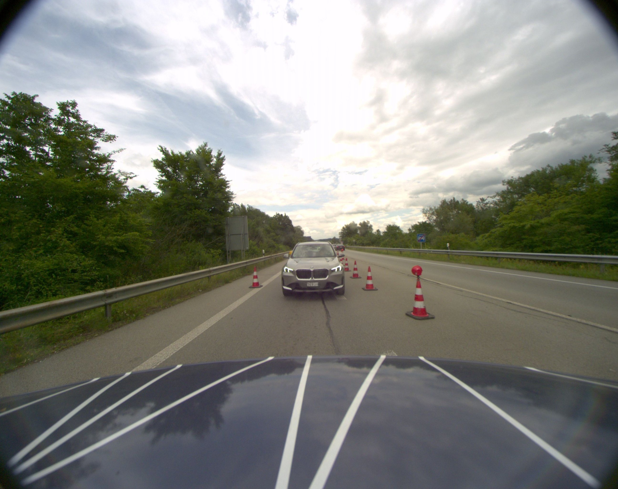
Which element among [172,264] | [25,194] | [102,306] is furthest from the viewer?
[172,264]

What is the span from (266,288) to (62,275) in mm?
5360

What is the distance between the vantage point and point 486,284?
793cm

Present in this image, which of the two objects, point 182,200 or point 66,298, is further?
point 182,200

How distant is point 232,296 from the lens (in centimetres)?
735

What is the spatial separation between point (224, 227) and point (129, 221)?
8354 mm

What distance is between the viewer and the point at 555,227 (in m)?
12.2

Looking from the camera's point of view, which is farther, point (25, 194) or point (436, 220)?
point (436, 220)

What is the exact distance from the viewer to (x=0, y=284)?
14.3ft

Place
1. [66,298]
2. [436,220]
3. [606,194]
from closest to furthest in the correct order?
[66,298] < [606,194] < [436,220]

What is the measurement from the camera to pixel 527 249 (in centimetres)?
1418

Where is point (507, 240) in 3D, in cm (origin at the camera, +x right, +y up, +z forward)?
(1548, 48, 1705)

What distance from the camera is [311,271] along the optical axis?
569 centimetres

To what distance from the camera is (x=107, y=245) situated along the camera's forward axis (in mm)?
6531

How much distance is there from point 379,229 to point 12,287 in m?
81.7

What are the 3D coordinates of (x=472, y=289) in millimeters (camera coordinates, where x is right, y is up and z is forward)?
(5359, -1422, 7175)

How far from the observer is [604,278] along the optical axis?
25.4ft

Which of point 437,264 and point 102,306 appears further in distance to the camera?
point 437,264

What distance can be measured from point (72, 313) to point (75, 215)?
443cm

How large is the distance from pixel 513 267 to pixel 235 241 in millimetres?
16919

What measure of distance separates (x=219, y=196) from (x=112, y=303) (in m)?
11.0

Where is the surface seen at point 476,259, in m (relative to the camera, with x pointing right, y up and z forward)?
(11.95, -0.89, 15.57)

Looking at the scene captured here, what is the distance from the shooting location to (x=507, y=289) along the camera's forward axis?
22.9 feet
